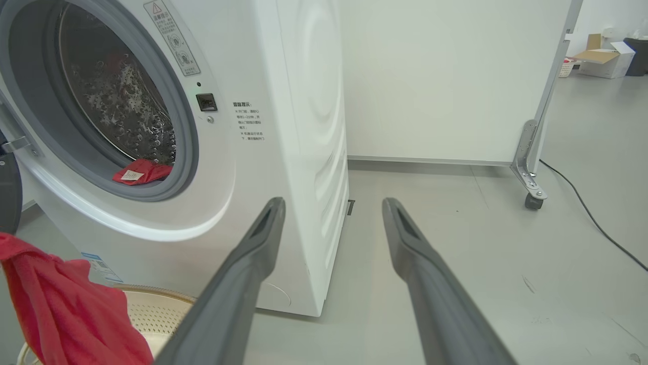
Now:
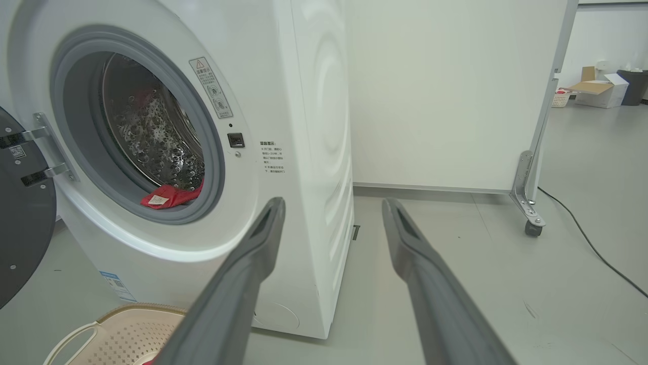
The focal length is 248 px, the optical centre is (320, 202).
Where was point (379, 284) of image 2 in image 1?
[374, 260]
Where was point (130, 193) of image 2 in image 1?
[101, 168]
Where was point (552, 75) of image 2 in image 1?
[563, 36]
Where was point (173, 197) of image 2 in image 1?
[148, 172]
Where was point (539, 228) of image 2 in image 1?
[540, 201]
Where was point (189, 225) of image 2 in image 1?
[166, 202]
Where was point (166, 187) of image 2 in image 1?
[141, 162]
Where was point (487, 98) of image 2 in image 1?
[493, 60]
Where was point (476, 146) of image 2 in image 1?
[478, 114]
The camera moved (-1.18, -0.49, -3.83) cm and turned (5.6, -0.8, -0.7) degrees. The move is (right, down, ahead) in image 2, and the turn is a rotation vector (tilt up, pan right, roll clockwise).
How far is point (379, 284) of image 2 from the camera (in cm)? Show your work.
Match in image 1: (374, 260)
Lens distortion: small
Without the rotation = (374, 260) rotated by (-5.6, 0.8, 0.7) degrees = (378, 287)
Disparity in y = 287 - 284 = 3 px, too small to triangulate
Depth by eye ≈ 67.1 cm
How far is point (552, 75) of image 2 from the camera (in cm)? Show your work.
Match in image 1: (563, 36)
Lens distortion: too large to triangulate
Depth by eye ≈ 66.6 cm
